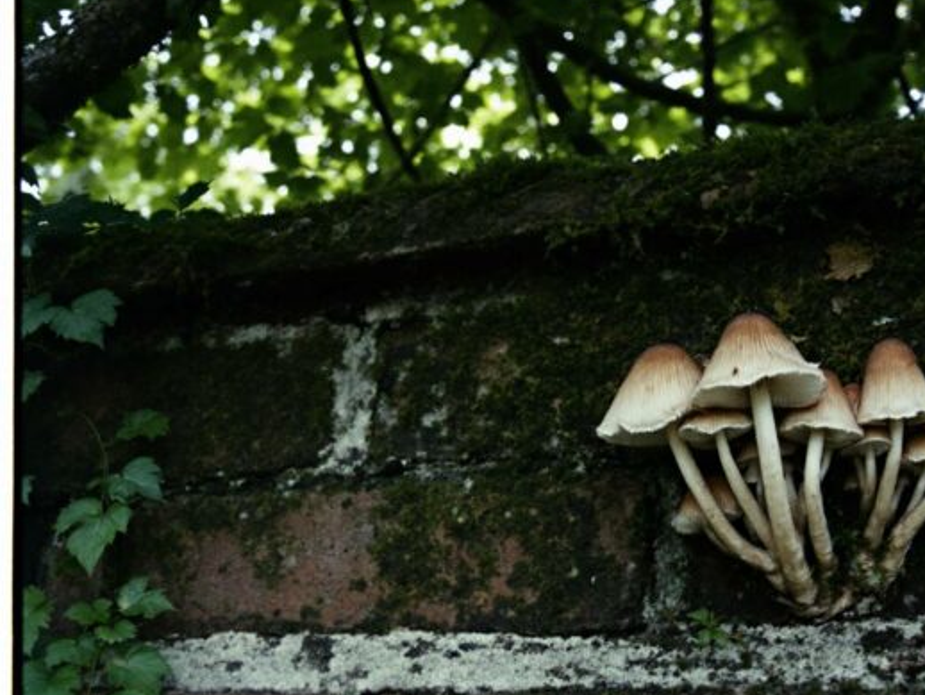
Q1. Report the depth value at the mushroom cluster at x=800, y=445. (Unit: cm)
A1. ~77.4 centimetres

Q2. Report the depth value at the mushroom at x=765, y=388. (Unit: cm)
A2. ~75.5 centimetres

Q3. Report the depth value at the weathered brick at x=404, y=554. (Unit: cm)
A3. ~84.7 centimetres

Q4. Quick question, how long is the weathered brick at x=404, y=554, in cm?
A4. ~22.8 centimetres

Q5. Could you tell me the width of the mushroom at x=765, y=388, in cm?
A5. ~4.9 centimetres

